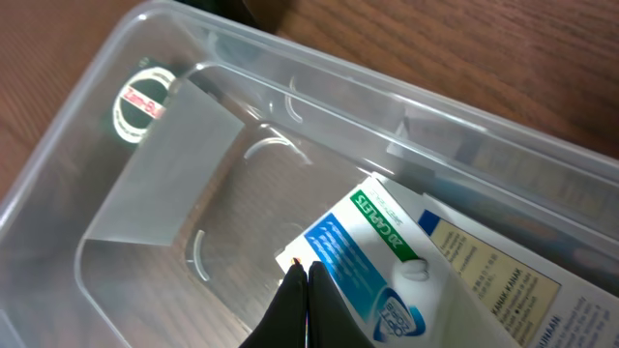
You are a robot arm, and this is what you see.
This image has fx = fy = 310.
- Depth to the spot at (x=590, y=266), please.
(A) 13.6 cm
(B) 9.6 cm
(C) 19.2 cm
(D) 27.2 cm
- A
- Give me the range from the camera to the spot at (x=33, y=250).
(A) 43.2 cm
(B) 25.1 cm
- B
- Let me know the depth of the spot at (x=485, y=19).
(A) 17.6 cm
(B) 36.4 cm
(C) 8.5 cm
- A
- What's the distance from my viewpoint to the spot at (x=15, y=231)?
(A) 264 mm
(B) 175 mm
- A
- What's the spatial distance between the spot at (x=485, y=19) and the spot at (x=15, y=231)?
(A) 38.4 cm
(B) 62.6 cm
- A
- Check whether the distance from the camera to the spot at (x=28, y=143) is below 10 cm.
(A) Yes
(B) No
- B
